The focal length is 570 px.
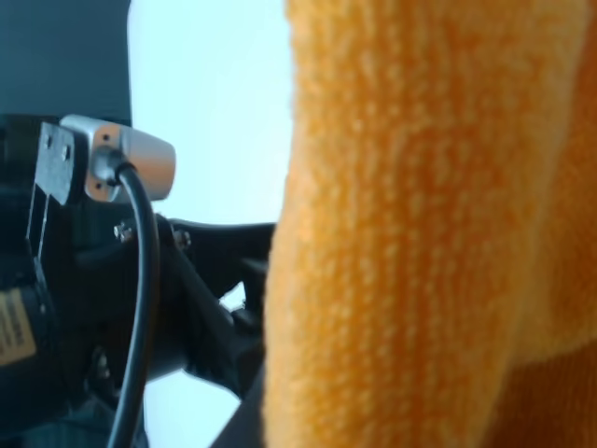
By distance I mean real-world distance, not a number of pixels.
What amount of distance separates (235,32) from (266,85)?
51 millimetres

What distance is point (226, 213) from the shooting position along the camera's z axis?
0.386 metres

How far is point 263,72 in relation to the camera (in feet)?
1.087

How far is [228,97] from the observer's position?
371 mm

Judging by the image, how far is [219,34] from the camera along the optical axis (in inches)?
14.73

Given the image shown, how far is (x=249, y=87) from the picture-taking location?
0.346 metres

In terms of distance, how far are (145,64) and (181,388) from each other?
278mm

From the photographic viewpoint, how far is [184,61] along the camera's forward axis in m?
0.426

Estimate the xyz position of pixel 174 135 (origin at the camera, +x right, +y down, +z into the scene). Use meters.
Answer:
(-0.100, -0.071, 0.453)

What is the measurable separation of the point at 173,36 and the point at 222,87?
0.095 meters

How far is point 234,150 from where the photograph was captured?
1.211ft

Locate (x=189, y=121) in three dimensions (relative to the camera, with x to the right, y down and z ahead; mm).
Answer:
(-83, -77, 426)

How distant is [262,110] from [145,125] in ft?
0.694

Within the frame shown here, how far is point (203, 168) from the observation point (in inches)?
16.21
